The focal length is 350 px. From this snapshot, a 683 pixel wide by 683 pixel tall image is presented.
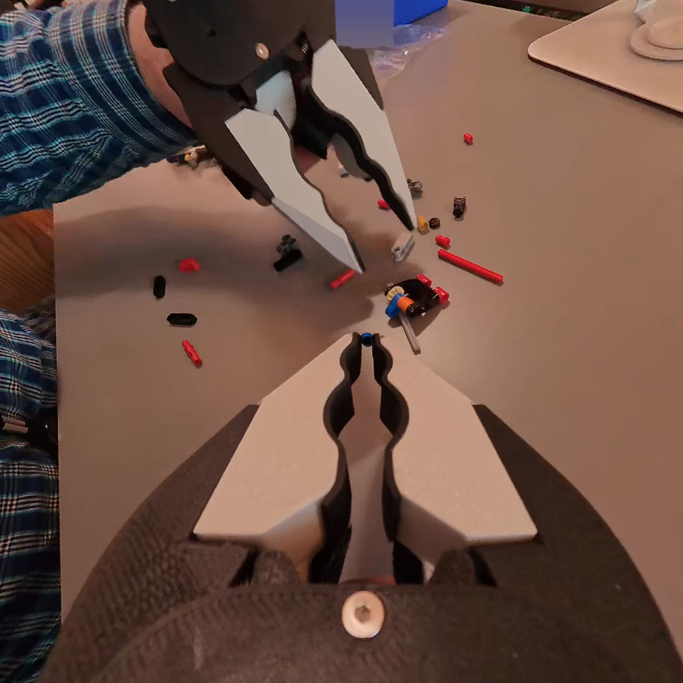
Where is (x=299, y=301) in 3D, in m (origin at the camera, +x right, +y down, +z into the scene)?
(-0.028, -0.026, 0.252)

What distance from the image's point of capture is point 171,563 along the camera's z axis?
0.058 metres

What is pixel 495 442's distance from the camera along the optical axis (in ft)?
0.259

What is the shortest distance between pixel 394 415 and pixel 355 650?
0.201 feet

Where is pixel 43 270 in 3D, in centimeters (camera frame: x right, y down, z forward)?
(-55.5, -12.7, 72.3)

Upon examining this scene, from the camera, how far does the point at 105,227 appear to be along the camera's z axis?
391mm

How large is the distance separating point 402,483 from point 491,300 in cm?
16.7

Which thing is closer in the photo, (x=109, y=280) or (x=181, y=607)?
(x=181, y=607)

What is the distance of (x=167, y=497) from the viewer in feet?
0.230

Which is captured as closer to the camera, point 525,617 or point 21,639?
point 525,617

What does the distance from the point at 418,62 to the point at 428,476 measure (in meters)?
0.495

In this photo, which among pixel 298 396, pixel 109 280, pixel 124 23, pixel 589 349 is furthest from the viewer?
pixel 109 280

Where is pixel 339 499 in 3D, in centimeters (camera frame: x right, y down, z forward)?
(0.0, 3.2, 6.9)

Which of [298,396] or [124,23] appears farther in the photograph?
[124,23]

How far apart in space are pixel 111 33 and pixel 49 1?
1.919 metres

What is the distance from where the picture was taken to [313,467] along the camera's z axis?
2.95 inches

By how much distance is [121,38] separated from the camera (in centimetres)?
23.2

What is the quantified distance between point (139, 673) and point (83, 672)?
10 millimetres

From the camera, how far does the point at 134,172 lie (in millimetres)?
452

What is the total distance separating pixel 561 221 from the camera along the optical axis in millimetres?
228

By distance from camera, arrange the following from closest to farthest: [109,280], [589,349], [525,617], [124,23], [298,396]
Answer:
1. [525,617]
2. [298,396]
3. [589,349]
4. [124,23]
5. [109,280]

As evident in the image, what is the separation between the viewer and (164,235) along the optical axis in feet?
1.153

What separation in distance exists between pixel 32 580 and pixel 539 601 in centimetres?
24.8
